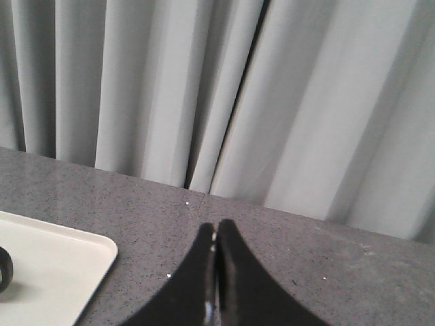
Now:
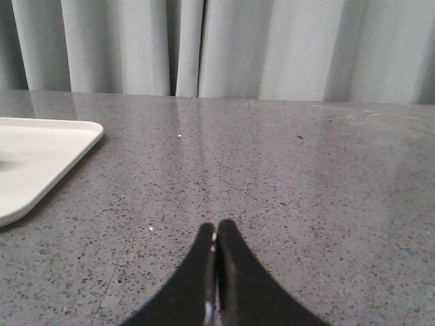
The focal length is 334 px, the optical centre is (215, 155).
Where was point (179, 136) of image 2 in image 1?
hidden
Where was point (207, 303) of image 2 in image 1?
on the gripper
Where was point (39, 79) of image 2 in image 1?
[67, 149]
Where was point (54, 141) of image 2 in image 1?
[71, 257]
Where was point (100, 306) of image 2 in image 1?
out of view
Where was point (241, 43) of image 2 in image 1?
[258, 155]
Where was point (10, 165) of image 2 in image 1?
[31, 292]
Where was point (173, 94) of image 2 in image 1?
[187, 187]
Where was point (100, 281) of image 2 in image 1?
out of view
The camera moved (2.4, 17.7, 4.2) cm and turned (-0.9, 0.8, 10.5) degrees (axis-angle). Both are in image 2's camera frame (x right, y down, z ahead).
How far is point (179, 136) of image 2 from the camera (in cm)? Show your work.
In image 1: hidden, so can't triangulate
Depth ≈ 44.3 cm
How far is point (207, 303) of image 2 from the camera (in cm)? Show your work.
In image 1: it moves with the camera, so can't triangulate
Depth ≈ 6.8 cm
